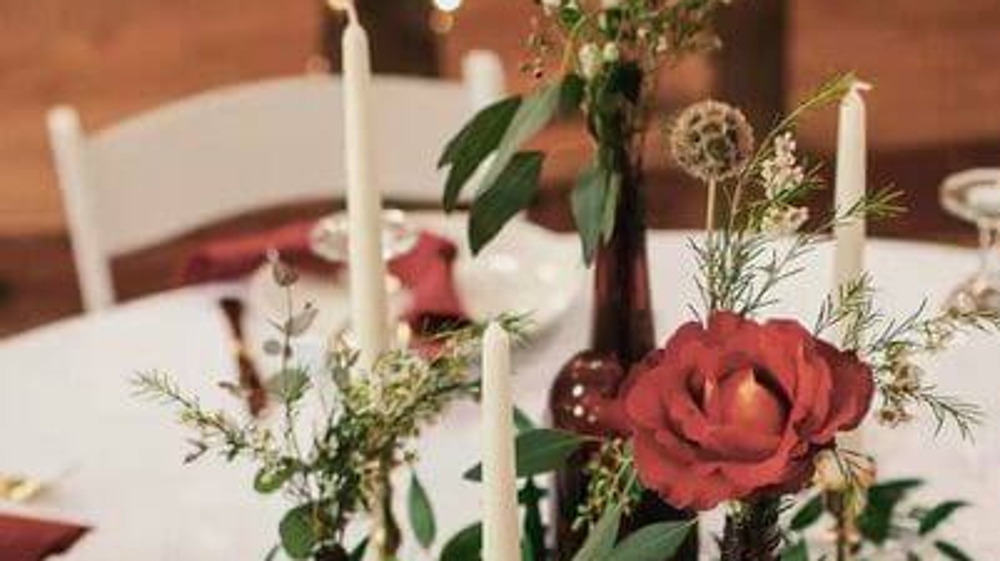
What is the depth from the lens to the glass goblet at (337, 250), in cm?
172.5
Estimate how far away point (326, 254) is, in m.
1.988
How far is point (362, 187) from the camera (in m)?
1.443
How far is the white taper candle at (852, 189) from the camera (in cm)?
133.5
